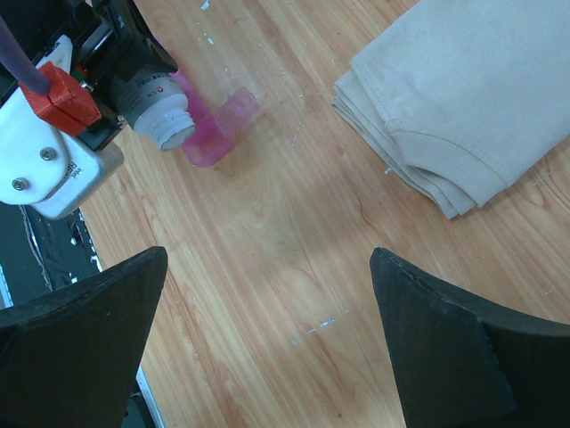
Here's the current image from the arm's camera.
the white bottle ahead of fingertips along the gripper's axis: 6.0 in
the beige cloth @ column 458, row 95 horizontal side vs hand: Right
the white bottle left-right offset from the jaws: 3.7 in to the left
